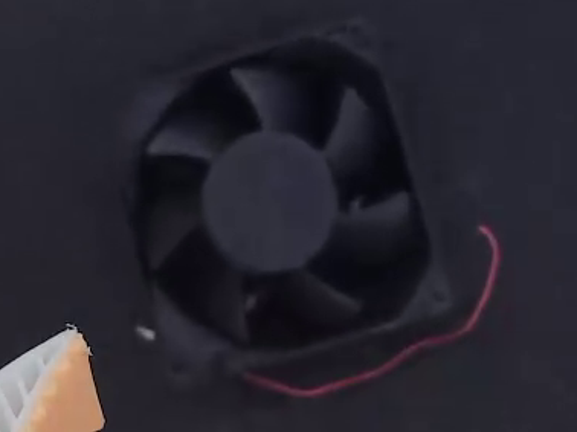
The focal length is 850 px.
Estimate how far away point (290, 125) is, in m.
0.26
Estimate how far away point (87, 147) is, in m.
0.29
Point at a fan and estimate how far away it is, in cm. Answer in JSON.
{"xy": [283, 226], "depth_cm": 25.8}
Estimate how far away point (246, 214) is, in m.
0.26
